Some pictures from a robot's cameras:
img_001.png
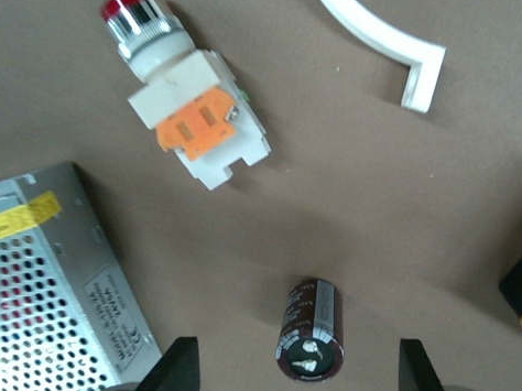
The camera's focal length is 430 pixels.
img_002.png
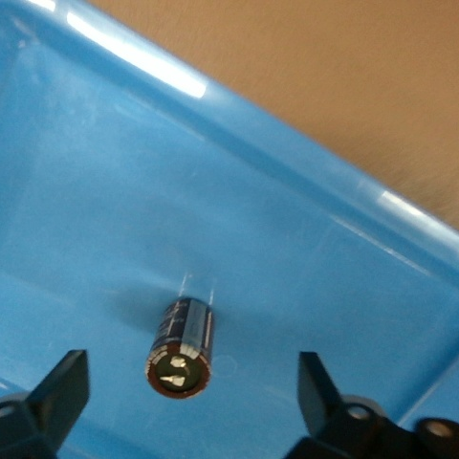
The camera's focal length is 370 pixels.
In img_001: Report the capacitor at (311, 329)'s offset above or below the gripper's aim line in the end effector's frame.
1 centimeter up

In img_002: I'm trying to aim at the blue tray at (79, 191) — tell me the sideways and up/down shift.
6 centimeters left; 8 centimeters up

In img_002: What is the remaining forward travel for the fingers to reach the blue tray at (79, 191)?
~4 centimeters

